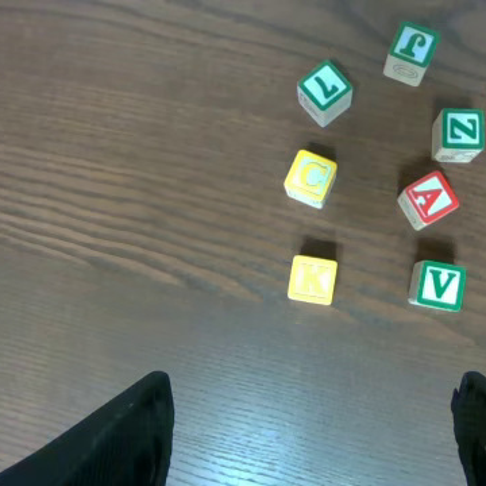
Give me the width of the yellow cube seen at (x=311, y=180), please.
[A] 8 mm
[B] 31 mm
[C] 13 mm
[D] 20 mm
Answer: B
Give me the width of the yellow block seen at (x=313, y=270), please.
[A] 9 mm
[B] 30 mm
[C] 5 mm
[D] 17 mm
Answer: B
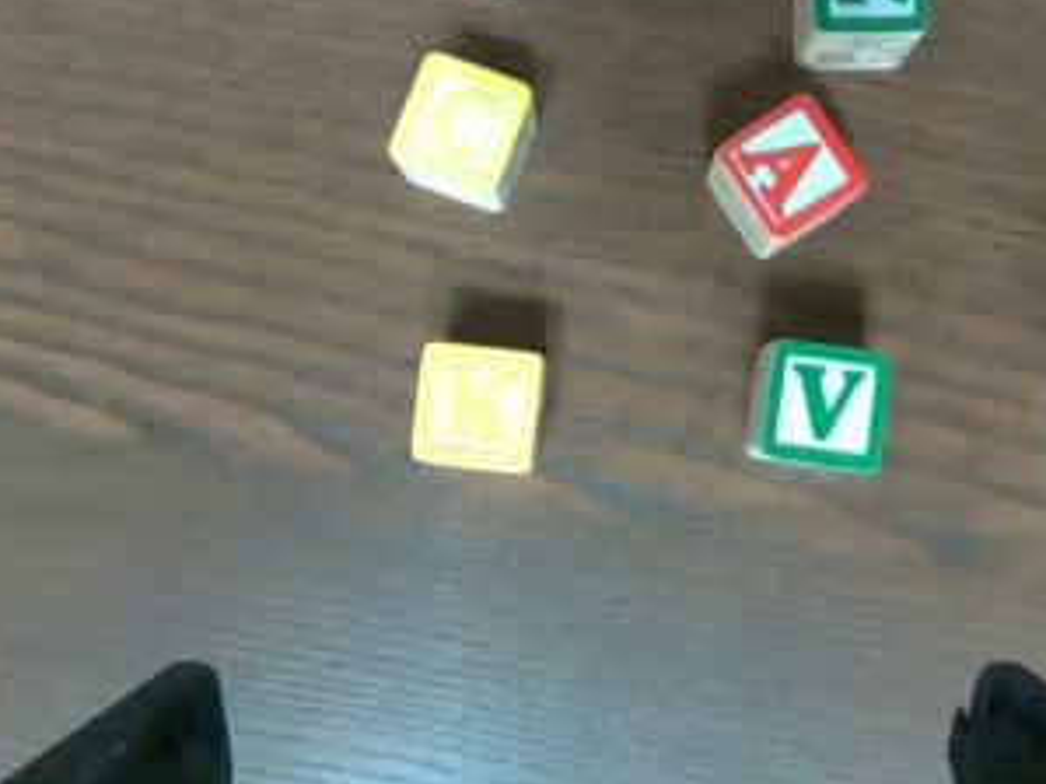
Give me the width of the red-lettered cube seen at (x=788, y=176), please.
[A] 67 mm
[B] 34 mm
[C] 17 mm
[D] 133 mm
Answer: B
